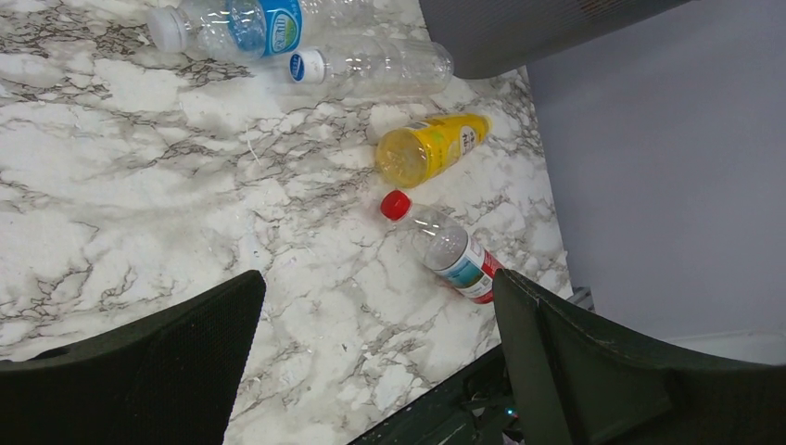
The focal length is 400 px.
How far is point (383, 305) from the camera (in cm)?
45.7
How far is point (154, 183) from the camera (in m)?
0.318
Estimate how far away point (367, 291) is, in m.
0.445
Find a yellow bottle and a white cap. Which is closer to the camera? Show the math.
Yellow bottle: pixel (418, 148), depth ≈ 43.0 cm
White cap: pixel (175, 32), depth ≈ 29.9 cm
Depths: 29.9 < 43.0
Closer to the camera: white cap
